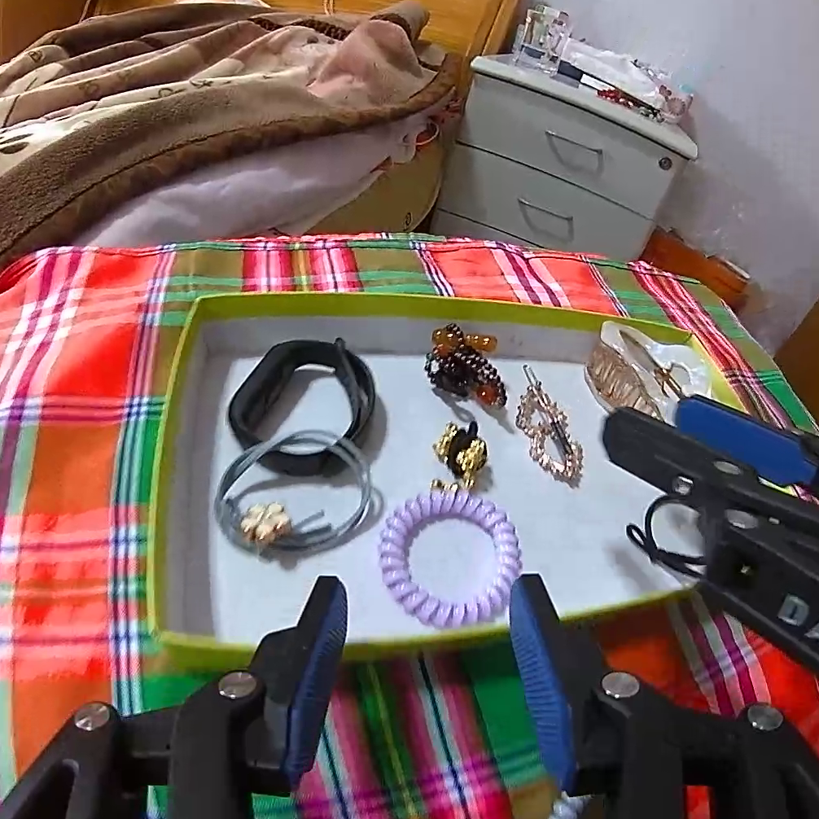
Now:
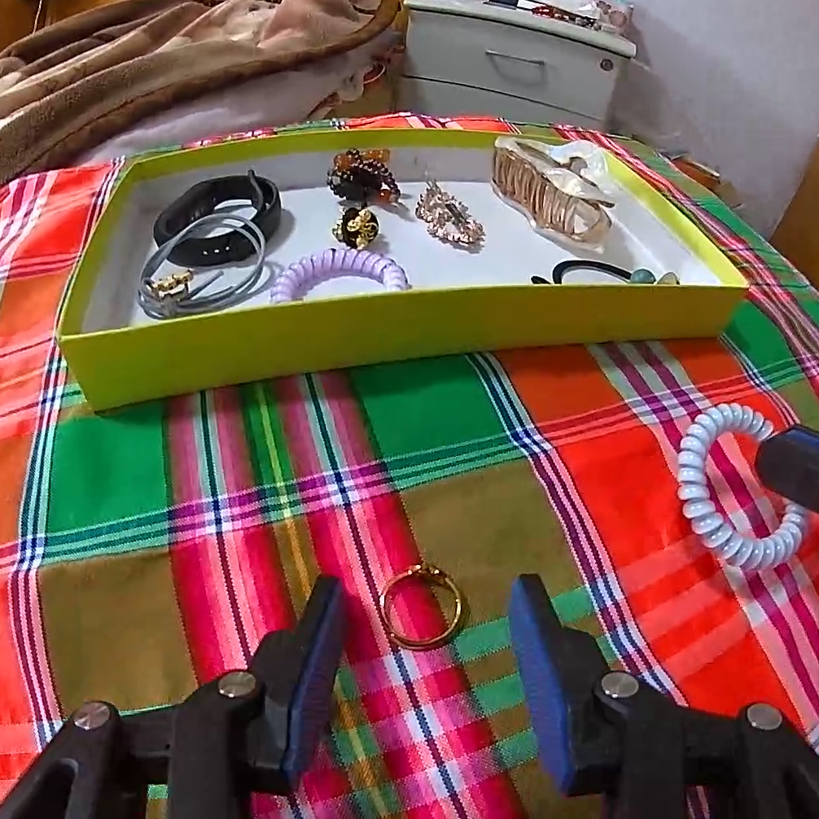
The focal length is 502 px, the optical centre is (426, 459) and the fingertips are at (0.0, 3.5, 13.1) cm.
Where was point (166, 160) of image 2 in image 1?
[237, 301]
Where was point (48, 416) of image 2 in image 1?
[126, 661]
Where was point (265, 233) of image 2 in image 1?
[362, 445]
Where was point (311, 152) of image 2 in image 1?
[406, 318]
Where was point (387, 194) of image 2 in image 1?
[490, 396]
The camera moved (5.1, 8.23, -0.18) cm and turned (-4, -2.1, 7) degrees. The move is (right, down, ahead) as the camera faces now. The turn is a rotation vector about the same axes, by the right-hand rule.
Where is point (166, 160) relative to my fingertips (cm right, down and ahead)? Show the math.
In image 1: (237, 301)
Lens distortion: too large to triangulate
Depth by eye ≈ 20.1 cm
Right of the camera ≈ -13.5 cm
Down from the camera ≈ -15.6 cm
From the fingertips = (right, down, depth) - fingertips = (-13.5, -15.6, 20.1) - (0.0, 3.5, 13.1) = (-13.5, -19.1, 7.0) cm
Would the fingertips close on that exact spot? no
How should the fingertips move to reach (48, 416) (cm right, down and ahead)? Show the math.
In image 1: (126, 661)
Lens distortion: too large to triangulate
Depth by eye ≈ 14.1 cm
Right of the camera ≈ -13.4 cm
Down from the camera ≈ -1.5 cm
From the fingertips = (right, down, depth) - fingertips = (-13.4, -1.5, 14.1) - (0.0, 3.5, 13.1) = (-13.4, -5.0, 1.0) cm
Would the fingertips close on that exact spot? no
